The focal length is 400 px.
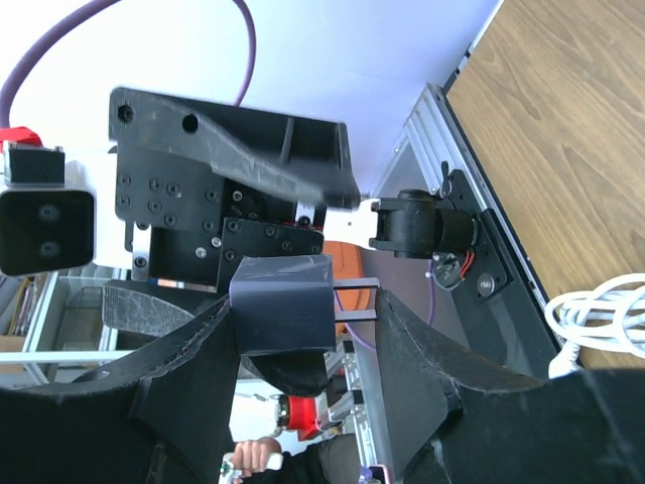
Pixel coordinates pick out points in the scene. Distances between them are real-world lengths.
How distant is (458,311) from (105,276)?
2.007 metres

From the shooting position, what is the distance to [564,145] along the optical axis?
1.402ft

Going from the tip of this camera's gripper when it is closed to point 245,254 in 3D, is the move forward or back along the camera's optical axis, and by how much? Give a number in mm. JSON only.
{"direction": "forward", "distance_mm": 46}

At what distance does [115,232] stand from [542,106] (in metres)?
0.469

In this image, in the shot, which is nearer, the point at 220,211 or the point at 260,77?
the point at 220,211

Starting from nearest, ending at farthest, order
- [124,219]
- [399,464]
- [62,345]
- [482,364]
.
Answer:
[482,364] → [399,464] → [124,219] → [62,345]

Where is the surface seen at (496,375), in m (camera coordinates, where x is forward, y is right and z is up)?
(0.070, 0.030, -0.023)

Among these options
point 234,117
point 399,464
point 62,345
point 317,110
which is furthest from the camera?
point 62,345

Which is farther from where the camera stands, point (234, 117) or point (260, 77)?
point (260, 77)

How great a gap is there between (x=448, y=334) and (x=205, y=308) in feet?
1.642

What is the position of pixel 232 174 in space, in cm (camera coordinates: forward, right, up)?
(14.2, -3.3, 2.5)

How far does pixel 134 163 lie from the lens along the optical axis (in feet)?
0.600

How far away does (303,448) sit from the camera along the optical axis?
1.196m

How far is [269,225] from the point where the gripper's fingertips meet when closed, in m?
0.057

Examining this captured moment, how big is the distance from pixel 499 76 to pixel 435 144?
14.9 cm

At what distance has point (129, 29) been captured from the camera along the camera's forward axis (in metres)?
0.544

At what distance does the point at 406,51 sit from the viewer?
63.5 centimetres

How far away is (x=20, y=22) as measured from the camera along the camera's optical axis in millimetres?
507

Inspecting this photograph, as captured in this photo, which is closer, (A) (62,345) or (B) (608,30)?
(B) (608,30)

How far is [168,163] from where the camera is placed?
0.602 ft

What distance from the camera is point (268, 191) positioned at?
0.129 metres

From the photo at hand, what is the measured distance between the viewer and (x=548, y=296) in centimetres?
43.5

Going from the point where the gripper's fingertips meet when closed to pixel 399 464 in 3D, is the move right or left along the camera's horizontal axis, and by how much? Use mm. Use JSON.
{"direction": "right", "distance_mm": 25}

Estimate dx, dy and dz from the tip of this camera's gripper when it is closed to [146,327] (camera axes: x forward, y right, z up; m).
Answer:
(0.035, -0.077, -0.019)

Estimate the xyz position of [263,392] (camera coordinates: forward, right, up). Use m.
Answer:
(1.157, -0.177, -0.431)

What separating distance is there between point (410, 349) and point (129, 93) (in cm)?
15.1

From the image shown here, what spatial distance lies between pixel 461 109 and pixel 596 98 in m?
0.227
